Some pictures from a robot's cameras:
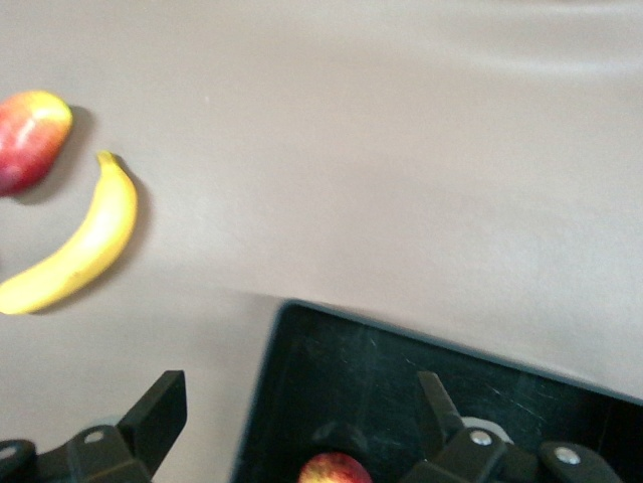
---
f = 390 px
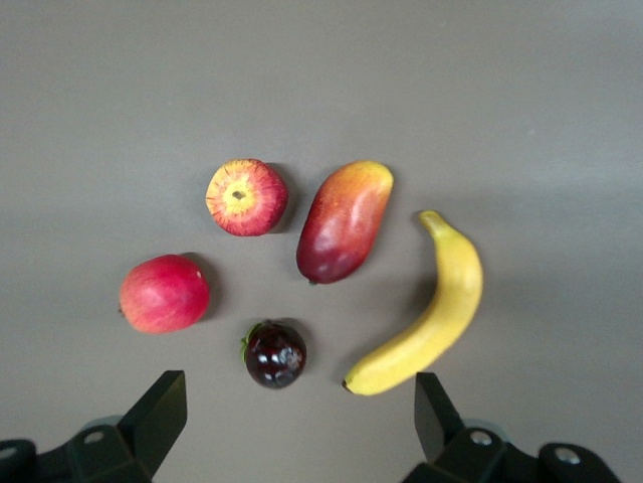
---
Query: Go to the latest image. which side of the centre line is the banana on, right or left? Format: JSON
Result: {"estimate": "right"}
